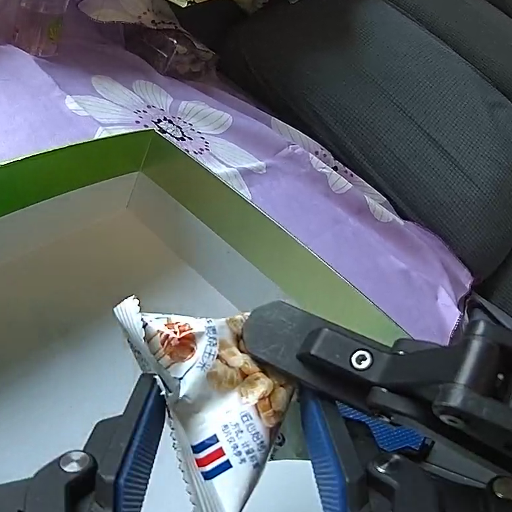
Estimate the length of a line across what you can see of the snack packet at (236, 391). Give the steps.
True size ≈ 3.3 cm
Endpoints: (169, 417), (273, 377)
Size in pixels = √((273 − 169)² + (417 − 377)²) = 111 px
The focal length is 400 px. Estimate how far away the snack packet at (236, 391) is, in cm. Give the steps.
Depth = focal length × true size ÷ size in pixels = 400 × 3.3 ÷ 111 = 11.9 cm
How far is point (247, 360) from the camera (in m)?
0.12
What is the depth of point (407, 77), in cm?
60.4
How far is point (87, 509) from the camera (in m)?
0.07
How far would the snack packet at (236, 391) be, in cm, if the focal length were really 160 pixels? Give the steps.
Depth = focal length × true size ÷ size in pixels = 160 × 3.3 ÷ 111 = 4.8 cm
